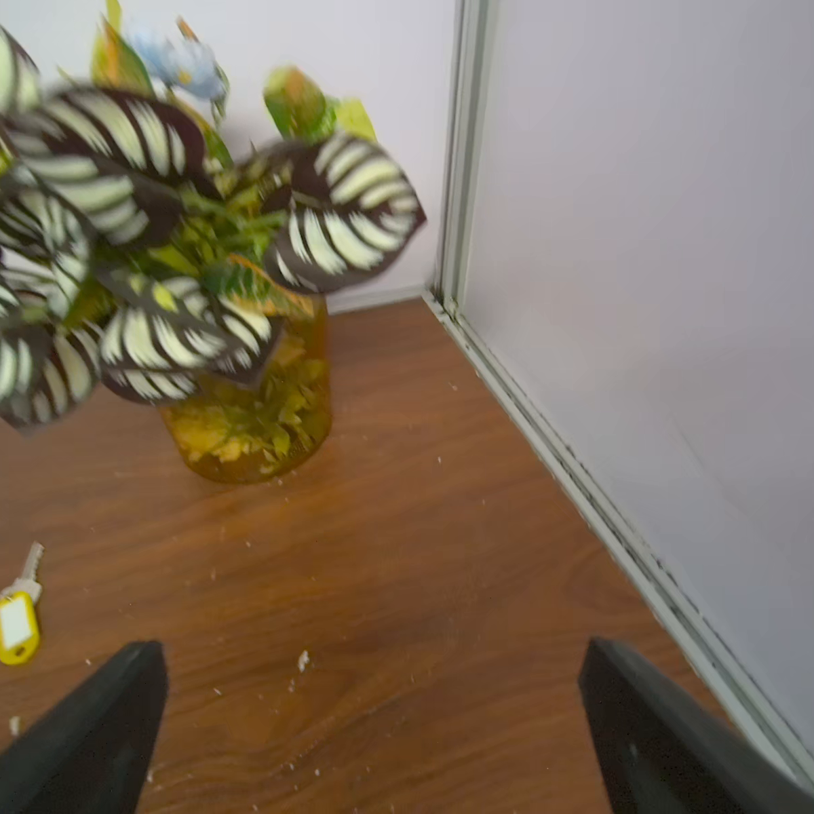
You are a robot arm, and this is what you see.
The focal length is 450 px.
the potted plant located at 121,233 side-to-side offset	Left 9.4 cm.
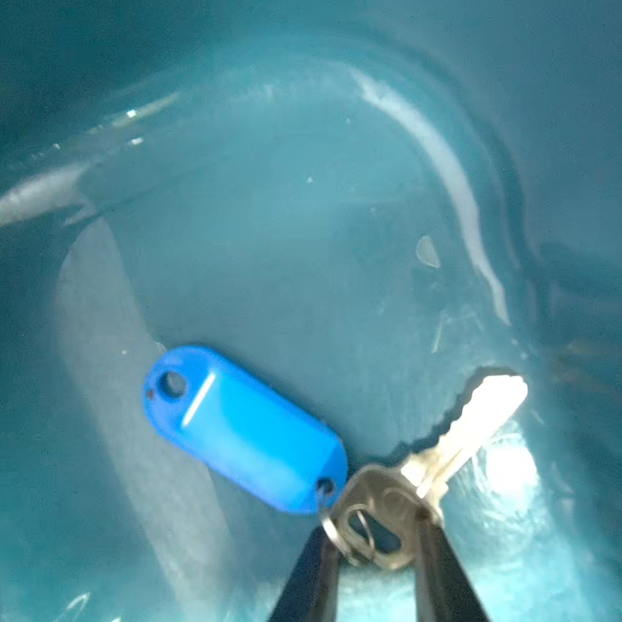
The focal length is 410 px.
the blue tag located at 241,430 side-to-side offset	Left 2.5 cm.
